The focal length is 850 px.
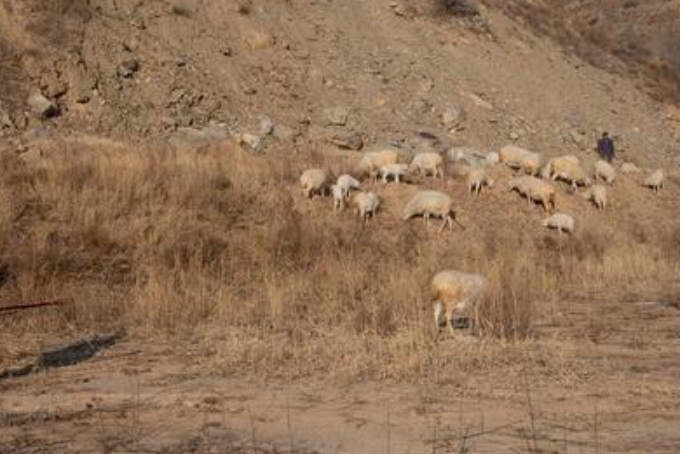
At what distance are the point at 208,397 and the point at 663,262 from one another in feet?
31.7

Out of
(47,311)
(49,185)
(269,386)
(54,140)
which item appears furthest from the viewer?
(54,140)

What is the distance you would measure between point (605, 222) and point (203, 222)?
7.66 metres

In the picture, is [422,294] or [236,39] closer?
[422,294]

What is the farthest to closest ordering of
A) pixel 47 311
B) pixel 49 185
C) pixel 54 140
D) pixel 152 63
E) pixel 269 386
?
1. pixel 152 63
2. pixel 54 140
3. pixel 49 185
4. pixel 47 311
5. pixel 269 386

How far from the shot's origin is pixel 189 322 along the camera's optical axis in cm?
981

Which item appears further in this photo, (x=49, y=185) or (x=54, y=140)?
(x=54, y=140)

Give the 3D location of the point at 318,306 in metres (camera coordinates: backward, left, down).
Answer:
(-10.26, 0.26, 0.95)

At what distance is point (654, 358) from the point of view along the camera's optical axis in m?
7.93

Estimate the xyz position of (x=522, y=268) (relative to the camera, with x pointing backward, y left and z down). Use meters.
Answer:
(-12.54, -2.68, 0.60)

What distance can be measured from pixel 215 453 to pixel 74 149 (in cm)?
1077

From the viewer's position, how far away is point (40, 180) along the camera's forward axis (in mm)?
12870

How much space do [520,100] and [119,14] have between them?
1107 centimetres

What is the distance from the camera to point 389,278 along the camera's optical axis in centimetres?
1126

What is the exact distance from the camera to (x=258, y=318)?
9817mm

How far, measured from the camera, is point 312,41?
22.1 metres

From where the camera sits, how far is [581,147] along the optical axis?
22.6m

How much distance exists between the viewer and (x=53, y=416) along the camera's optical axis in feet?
19.9

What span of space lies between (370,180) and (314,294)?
4864mm

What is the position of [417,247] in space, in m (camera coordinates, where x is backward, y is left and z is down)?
(-13.67, -1.24, 0.32)

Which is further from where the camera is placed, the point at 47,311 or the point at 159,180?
the point at 159,180

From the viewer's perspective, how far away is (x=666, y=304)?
36.8ft

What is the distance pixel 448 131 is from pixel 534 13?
11939mm
